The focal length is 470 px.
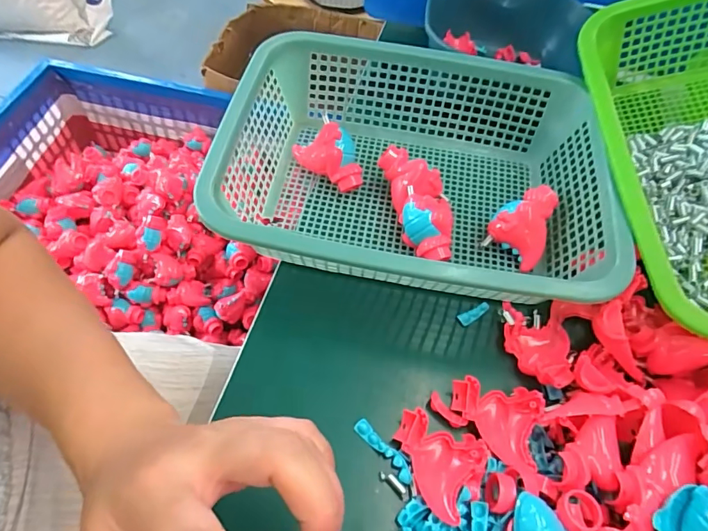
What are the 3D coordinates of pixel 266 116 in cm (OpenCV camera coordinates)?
(-8.7, -14.9, 46.6)

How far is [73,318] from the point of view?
0.954 feet

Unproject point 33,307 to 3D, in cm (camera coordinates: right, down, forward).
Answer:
(-19.8, 2.6, 28.8)

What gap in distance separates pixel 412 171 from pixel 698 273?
10.83 inches

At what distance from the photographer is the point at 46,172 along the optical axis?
1050 millimetres

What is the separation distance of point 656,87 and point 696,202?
0.164 m

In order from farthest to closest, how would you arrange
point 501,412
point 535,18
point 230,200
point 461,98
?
point 535,18 → point 461,98 → point 230,200 → point 501,412

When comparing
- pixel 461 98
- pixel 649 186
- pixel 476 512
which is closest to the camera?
pixel 476 512

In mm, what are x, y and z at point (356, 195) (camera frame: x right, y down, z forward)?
(2, -74, 492)

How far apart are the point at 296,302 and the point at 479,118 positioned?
0.947 ft

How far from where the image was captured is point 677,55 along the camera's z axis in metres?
0.505

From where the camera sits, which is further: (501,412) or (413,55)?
(413,55)

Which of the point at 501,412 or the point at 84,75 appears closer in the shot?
the point at 501,412

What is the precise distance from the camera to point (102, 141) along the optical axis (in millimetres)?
1161

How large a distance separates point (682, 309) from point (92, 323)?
40.9 cm

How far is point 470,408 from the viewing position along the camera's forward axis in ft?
1.222

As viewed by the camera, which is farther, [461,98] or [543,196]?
[461,98]

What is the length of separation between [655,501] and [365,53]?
0.448m

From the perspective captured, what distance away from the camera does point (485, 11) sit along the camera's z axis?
64.2cm

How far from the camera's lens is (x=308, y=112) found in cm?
53.0

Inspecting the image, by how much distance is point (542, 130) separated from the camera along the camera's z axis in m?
0.506

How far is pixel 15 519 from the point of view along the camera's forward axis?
30.0cm

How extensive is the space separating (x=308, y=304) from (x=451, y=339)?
13.3 centimetres
